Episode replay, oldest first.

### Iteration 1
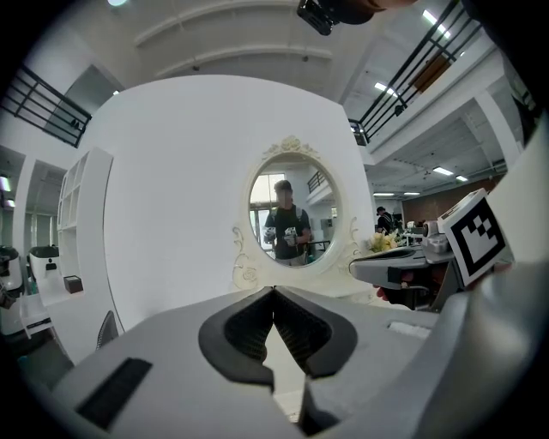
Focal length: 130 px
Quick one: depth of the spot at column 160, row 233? Approx. 0.576m

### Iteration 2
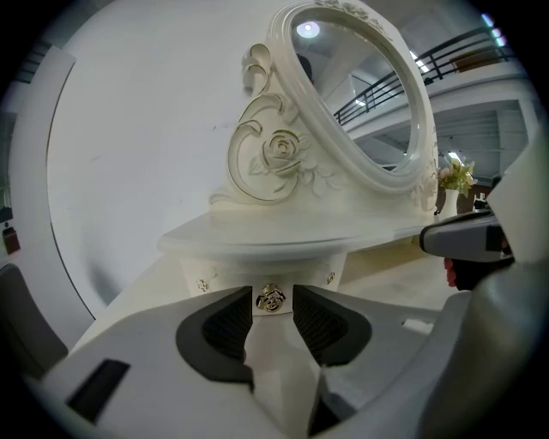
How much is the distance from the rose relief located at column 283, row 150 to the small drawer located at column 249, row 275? Approx. 0.167m
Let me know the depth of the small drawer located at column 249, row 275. Approx. 0.101m
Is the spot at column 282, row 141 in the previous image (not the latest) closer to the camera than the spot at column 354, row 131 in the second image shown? No
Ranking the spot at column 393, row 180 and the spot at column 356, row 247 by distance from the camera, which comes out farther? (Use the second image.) The spot at column 393, row 180
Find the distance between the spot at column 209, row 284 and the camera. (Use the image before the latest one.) Approx. 0.576m
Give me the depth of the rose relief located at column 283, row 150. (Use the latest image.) Approx. 0.173m
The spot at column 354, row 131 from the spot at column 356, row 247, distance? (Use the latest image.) Approx. 0.260m
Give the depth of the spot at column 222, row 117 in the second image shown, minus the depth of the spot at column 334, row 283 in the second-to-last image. -0.387m
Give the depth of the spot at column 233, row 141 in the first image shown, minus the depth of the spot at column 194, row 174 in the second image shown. 0.395m
